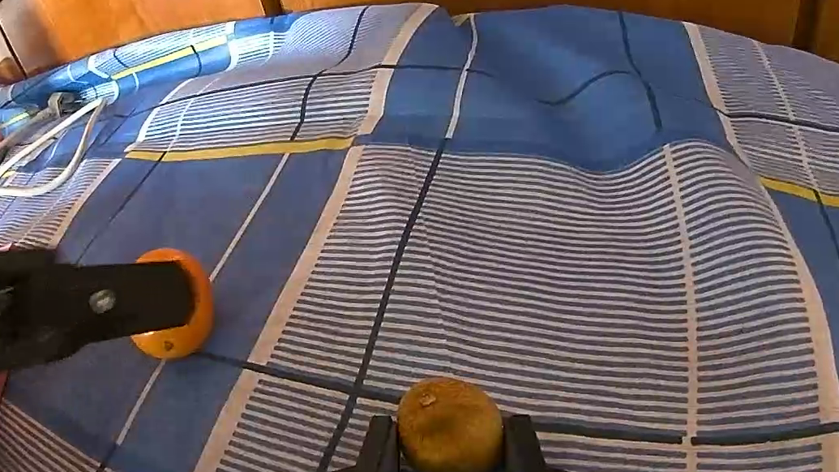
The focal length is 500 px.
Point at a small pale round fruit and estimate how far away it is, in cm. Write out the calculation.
Location: (448, 421)
Edge pixels: (398, 429), (502, 429)
Size in pixels = 502 − 398 = 104 px
True size ≈ 2.4 cm
Distance from the camera = focal length × true size ÷ size in pixels = 500 × 2.4 ÷ 104 = 11.5 cm
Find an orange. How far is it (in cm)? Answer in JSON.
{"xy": [164, 345], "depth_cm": 14.5}
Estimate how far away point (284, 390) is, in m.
0.145
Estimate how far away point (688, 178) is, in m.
0.158
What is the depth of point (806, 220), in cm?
15.3
